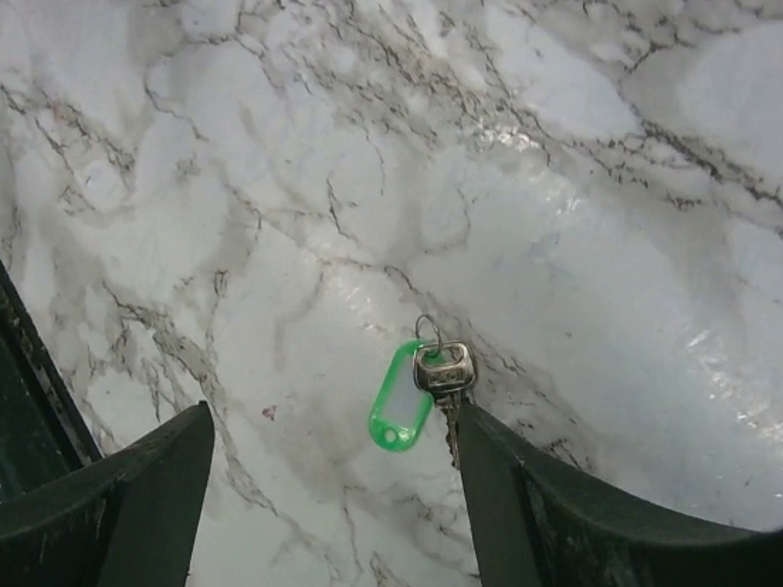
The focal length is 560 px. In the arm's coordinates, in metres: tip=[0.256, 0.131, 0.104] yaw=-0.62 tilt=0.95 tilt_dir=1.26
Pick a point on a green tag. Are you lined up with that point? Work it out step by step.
Green tag: at (402, 407)
Going straight down, the gripper lands at: (425, 393)
Gap right in the image: about -0.011 m
Gap up in the image: about -0.007 m
Image right, in the arm's axes = (cos(yaw), sin(yaw)) = (cos(-0.62), sin(-0.62)) = (0.814, -0.581)
Image up, in the arm's axes = (-sin(yaw), cos(yaw)) = (0.581, 0.814)
Move = gap right * image right + gap up * image up = -0.011 * (0.814, -0.581) + (-0.007) * (0.581, 0.814) = (-0.013, 0.001) m
Target = tip + move = (0.256, 0.131) + (-0.013, 0.001) = (0.243, 0.132) m
Distance to move = sqrt((-0.013)^2 + 0.001^2) = 0.013 m
Lined up (within 0.02 m)? 0.013 < 0.02, so yes
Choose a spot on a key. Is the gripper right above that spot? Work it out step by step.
Key: at (443, 367)
Going straight down, the gripper lands at: (425, 393)
Gap right in the image: about 0.007 m
Gap up in the image: about 0.010 m
Image right, in the arm's axes = (cos(yaw), sin(yaw)) = (cos(-0.62), sin(-0.62)) = (0.814, -0.581)
Image up, in the arm's axes = (-sin(yaw), cos(yaw)) = (0.581, 0.814)
Move = gap right * image right + gap up * image up = 0.007 * (0.814, -0.581) + 0.010 * (0.581, 0.814) = (0.012, 0.004) m
Target = tip + move = (0.256, 0.131) + (0.012, 0.004) = (0.268, 0.135) m
Distance to move = sqrt(0.012^2 + 0.004^2) = 0.013 m
Lined up (within 0.02 m)? 0.013 < 0.02, so yes
